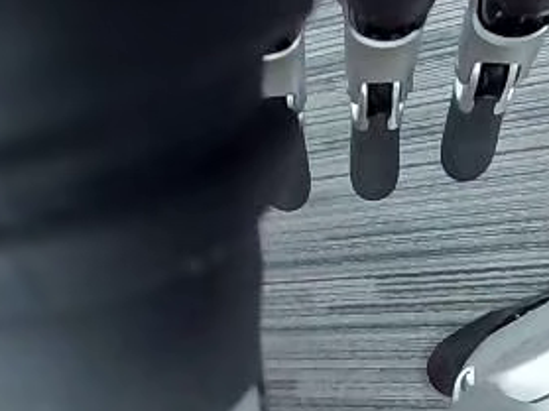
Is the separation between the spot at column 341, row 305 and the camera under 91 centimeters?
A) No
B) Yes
B) Yes
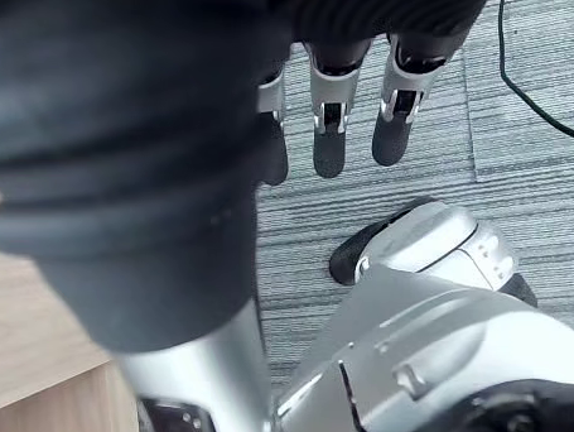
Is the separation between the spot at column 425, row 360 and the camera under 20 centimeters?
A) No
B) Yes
B) Yes
